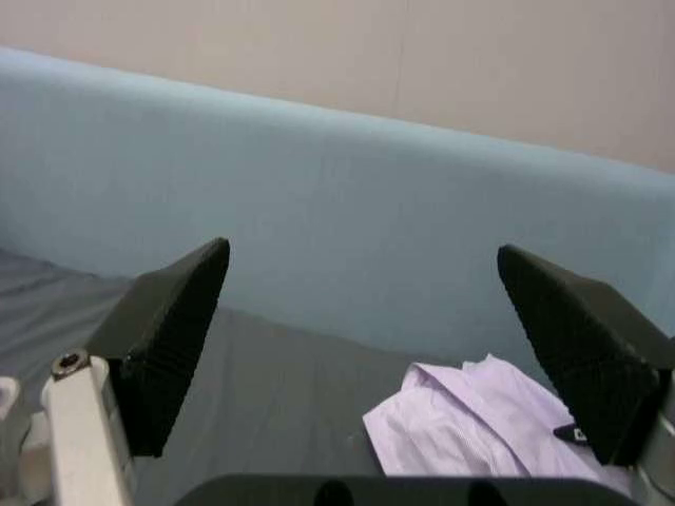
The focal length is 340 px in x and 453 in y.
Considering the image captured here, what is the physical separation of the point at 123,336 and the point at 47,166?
1.974 feet

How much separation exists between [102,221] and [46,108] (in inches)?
5.79

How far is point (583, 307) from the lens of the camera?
0.284 feet

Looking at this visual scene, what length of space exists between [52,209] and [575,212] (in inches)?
29.77

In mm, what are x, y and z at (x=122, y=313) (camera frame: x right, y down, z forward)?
(-54, 11, 87)

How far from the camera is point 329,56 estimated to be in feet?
2.118

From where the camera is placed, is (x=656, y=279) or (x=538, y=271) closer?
(x=538, y=271)

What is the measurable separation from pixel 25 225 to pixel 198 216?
0.303 metres

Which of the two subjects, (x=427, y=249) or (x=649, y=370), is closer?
(x=649, y=370)

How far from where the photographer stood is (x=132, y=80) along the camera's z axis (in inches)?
19.39

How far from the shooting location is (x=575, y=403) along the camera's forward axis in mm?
90

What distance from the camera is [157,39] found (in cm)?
64.5

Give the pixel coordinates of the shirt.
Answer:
(475, 428)

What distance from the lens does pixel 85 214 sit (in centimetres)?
52.8

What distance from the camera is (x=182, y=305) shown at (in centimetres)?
9.4

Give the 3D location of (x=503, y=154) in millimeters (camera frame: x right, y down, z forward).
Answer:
(217, -96, 436)

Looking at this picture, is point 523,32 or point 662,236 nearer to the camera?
point 662,236

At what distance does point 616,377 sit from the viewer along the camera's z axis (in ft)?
0.254
